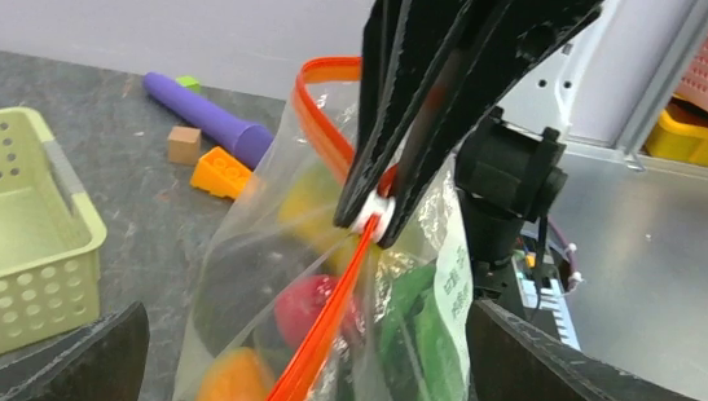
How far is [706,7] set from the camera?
0.711 metres

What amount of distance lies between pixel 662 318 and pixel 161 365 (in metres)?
0.459

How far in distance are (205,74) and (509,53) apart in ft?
2.288

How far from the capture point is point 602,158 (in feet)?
2.623

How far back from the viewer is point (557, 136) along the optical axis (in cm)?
45.3

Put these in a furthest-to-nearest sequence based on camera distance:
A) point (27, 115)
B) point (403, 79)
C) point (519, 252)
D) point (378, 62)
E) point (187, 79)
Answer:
point (187, 79), point (519, 252), point (27, 115), point (378, 62), point (403, 79)

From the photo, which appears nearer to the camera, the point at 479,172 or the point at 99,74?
the point at 479,172

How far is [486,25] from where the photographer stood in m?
0.150

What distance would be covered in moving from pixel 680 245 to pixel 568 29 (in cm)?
60.6

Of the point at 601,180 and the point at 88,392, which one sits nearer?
the point at 88,392

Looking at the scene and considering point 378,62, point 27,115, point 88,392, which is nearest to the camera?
point 88,392

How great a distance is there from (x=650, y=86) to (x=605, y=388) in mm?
787

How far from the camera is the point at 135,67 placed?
31.01 inches

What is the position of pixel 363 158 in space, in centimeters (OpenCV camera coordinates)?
(0.2, -1.2, 17.2)

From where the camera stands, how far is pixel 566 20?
14.4 centimetres

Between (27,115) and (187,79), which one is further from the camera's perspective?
(187,79)

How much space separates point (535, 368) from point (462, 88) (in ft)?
0.266

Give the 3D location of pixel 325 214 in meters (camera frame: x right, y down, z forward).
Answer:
(-0.011, 0.005, 0.206)

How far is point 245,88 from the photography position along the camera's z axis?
79.8 centimetres

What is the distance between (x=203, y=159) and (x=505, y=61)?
1.462 feet

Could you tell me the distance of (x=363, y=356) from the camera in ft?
0.565

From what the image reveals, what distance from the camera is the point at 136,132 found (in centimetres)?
63.8

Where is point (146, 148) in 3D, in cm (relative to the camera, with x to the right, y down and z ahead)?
(-23.2, -5.8, 61.6)
